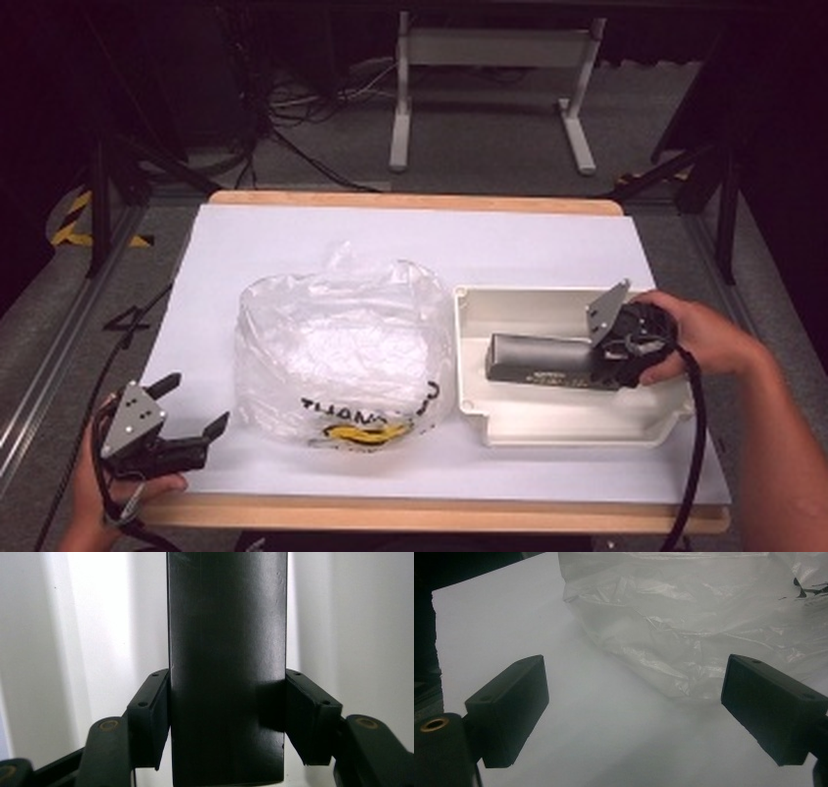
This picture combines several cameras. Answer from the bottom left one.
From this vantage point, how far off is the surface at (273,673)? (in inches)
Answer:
It's roughly 2.9 inches from the lens.
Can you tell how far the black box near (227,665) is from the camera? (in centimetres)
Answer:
Around 7.2 centimetres.
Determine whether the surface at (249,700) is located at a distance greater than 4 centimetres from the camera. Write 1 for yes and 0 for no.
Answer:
1
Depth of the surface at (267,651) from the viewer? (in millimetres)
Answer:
73 millimetres.
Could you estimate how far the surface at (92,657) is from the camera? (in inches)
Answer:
About 5.2 inches from the camera.
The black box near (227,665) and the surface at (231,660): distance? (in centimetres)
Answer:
Somewhere around 0.2 centimetres.
